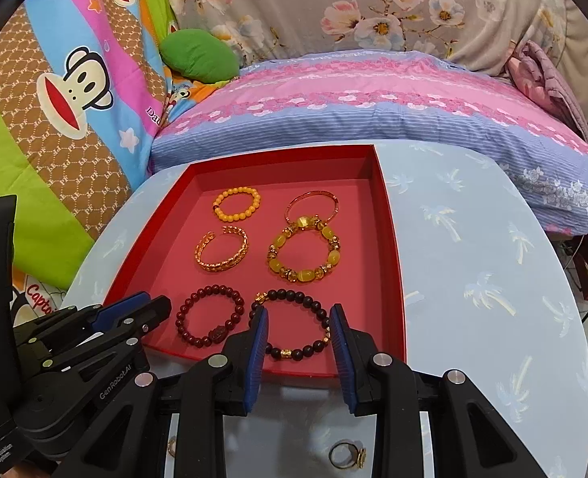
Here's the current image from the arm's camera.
depth from camera for the red tray @ (393,239)
Give it in mm. Roughly is fine. Format: JSON
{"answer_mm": 162}

What depth would a depth sensor at the camera report for the table @ (477,263) (mm)? Roughly is fine. Format: JSON
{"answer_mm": 184}

Under 590 millimetres from the camera, the spot at pixel (356,122)? Format: JSON
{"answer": true}

Guess how far the spot at pixel (316,243) is from the lens. Give it in mm. Roughly is fine. Format: JSON
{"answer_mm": 238}

I need the actual distance from the red tray @ (393,239) to the spot at pixel (356,122), not the on-screen one. Give it in mm. Roughly is fine. Format: JSON
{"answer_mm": 305}

How far is the spot at pixel (253,435) from me, looking through this camera (mm)? Roughly is fine. Format: JSON
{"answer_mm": 131}

the depth at the spot at pixel (203,222) (mm)? Roughly is fine. Format: JSON
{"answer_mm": 294}

Tell me which of the spot at pixel (151,277) and the spot at pixel (479,124) sits nearer to the lens. Format: JSON
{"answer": "spot at pixel (151,277)"}

